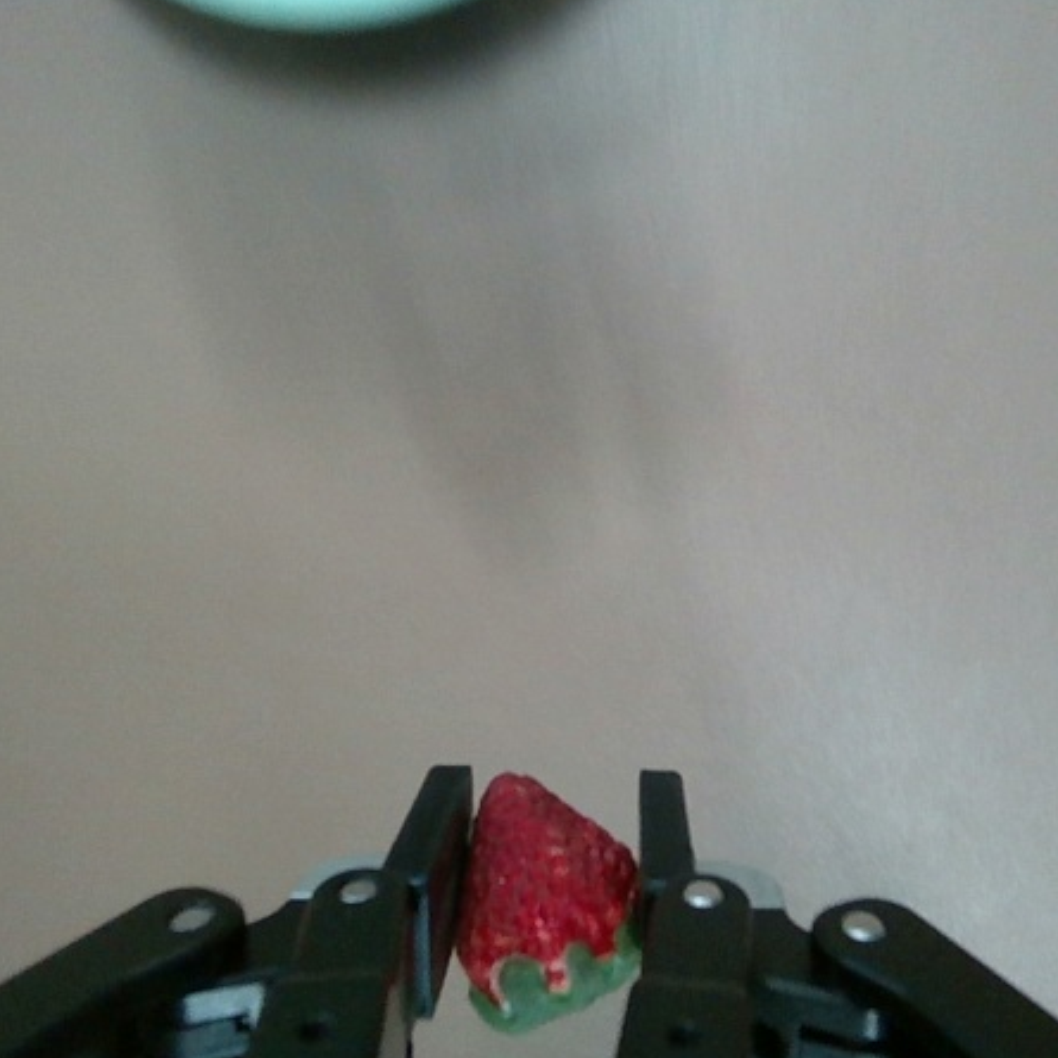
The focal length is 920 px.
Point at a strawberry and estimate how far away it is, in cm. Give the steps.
Location: (548, 890)
Endpoints: (548, 790), (548, 1018)
Apparent span = 1018 − 790 = 228 px
True span ≈ 3.4 cm
Distance = focal length × true span / apparent span = 920 × 3.4 / 228 = 13.7 cm
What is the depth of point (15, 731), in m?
0.285
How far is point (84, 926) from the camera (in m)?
0.292
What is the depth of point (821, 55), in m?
0.241
